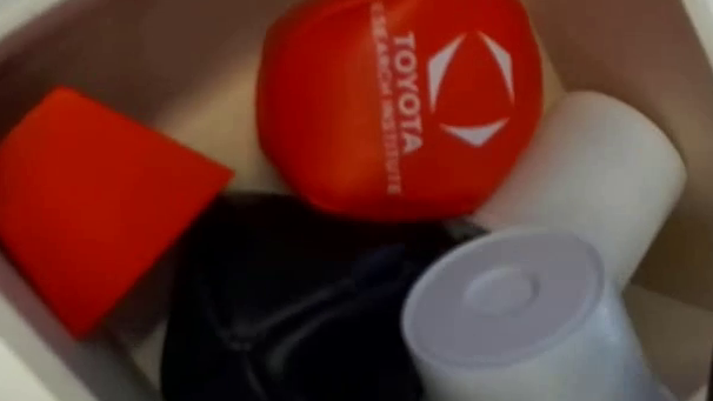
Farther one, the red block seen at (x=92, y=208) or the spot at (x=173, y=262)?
the spot at (x=173, y=262)
